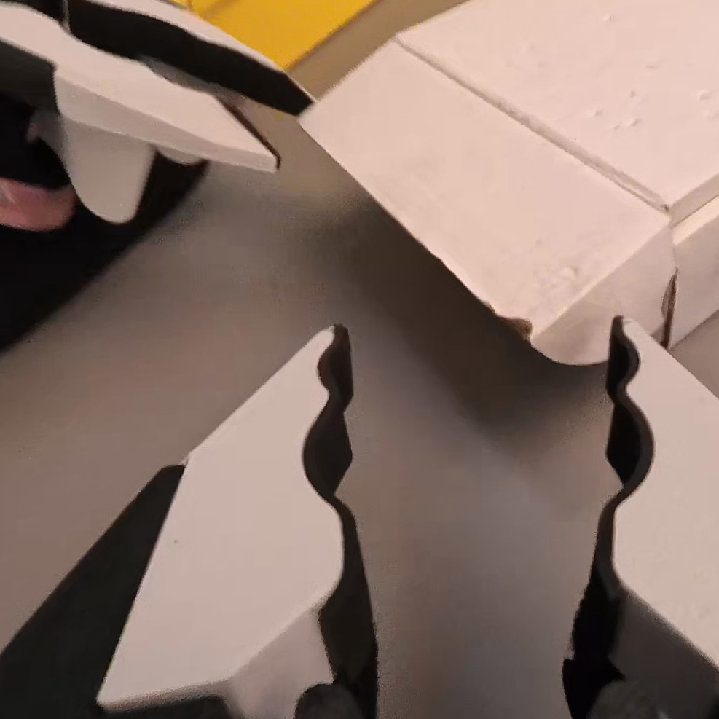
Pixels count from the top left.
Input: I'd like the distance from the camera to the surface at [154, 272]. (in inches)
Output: 12.6 inches
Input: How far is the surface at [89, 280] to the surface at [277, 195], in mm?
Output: 103 millimeters
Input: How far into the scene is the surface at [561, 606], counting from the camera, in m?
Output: 0.158 meters
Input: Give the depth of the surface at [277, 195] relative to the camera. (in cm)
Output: 32.0 centimeters
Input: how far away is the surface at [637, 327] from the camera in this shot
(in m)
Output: 0.117 meters
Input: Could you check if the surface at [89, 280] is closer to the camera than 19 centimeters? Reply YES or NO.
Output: NO
